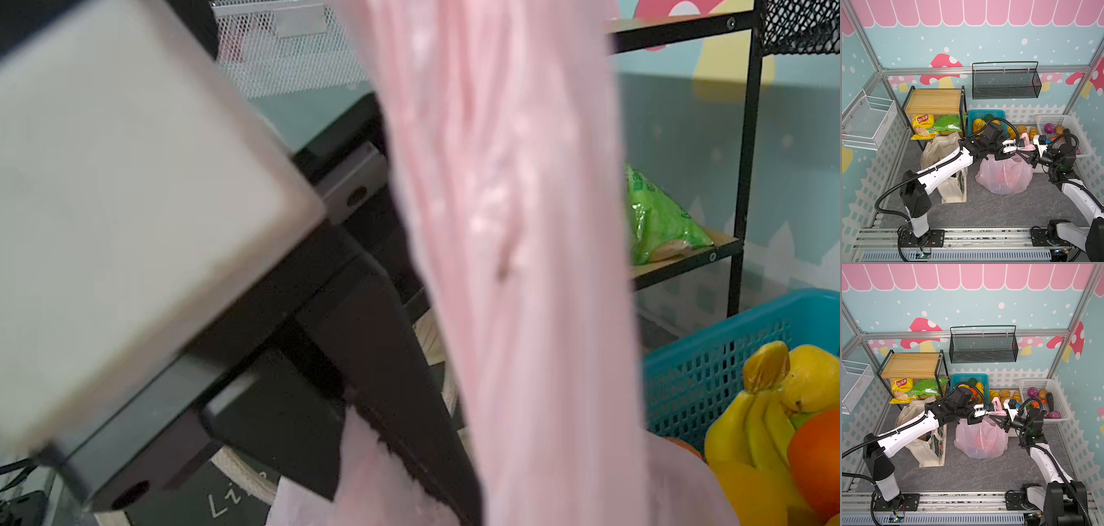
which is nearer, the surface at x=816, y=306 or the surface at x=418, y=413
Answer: surface at x=418, y=413
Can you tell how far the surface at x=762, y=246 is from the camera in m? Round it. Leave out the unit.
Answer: 0.55
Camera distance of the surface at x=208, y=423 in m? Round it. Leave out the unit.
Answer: 0.11
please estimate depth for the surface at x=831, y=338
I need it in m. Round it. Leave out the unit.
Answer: 0.47
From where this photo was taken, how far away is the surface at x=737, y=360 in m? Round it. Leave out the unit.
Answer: 0.47
